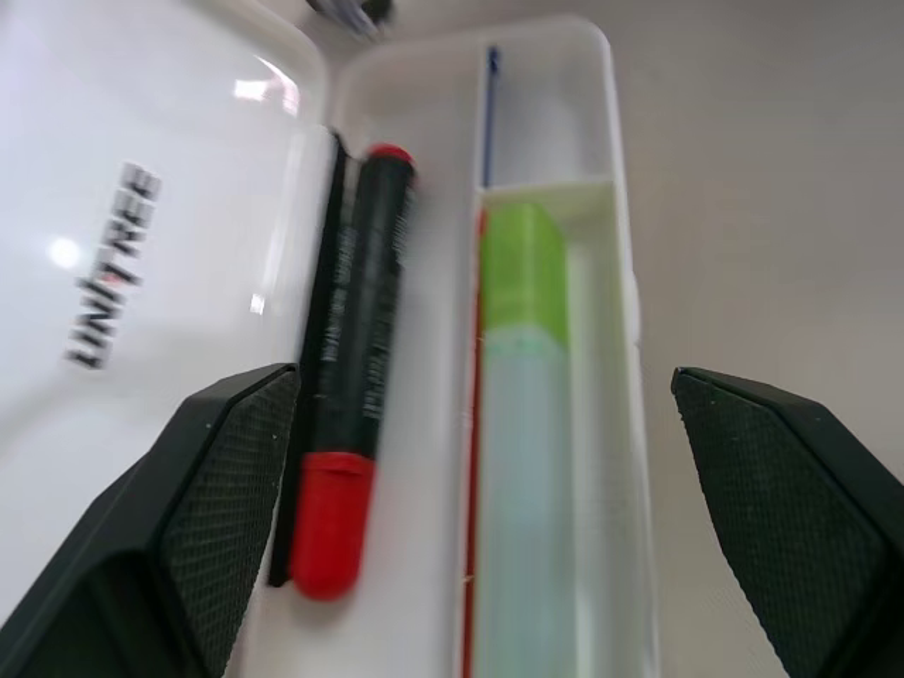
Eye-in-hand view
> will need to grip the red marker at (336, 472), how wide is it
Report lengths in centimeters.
The red marker at (336, 472) has a width of 1.7 centimeters.
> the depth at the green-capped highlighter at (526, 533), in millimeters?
Along the camera's viewing axis, the green-capped highlighter at (526, 533) is 119 millimeters out.
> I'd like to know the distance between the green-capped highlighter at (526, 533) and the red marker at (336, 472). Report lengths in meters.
The direct distance between the green-capped highlighter at (526, 533) and the red marker at (336, 472) works out to 0.045 meters.
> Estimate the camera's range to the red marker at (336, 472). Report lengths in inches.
The estimated depth of the red marker at (336, 472) from the camera is 5.1 inches.
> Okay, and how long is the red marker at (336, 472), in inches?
The overall length of the red marker at (336, 472) works out to 4.7 inches.
